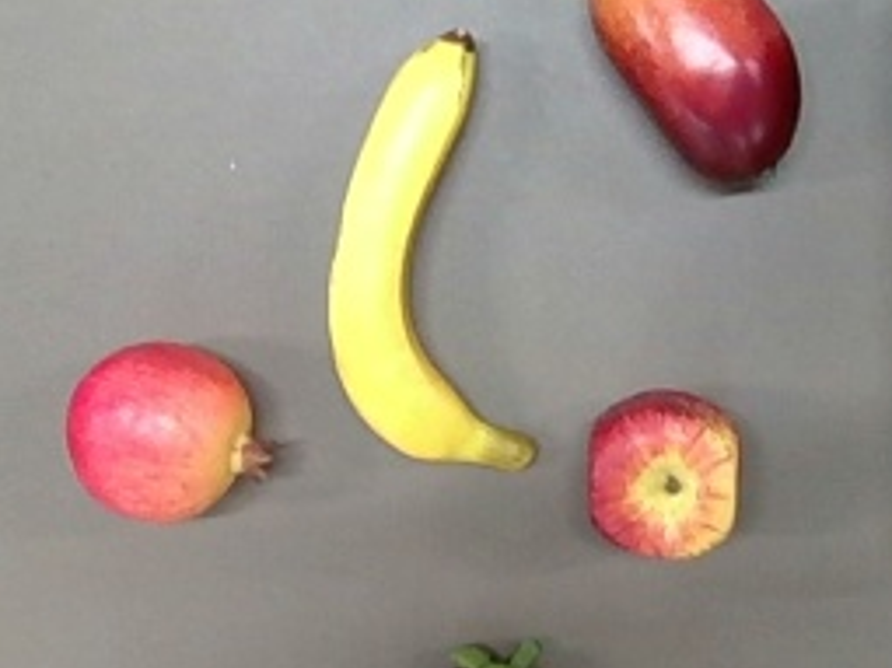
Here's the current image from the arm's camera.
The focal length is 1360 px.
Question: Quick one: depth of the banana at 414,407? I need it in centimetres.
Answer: Seen from the camera, the banana at 414,407 lies at a depth of 57.7 centimetres.

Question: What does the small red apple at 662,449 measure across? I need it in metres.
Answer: Width-wise, the small red apple at 662,449 comes in at 0.058 metres.

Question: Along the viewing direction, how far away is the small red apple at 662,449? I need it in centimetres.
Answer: Seen from the camera, the small red apple at 662,449 lies at a depth of 53.7 centimetres.

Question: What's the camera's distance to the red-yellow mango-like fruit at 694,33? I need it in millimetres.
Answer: In this image, the depth of the red-yellow mango-like fruit at 694,33 is roughly 526 millimetres.

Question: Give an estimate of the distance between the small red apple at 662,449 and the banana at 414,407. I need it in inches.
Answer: A string stretched from the small red apple at 662,449 to the banana at 414,407 would measure 4.2 inches.

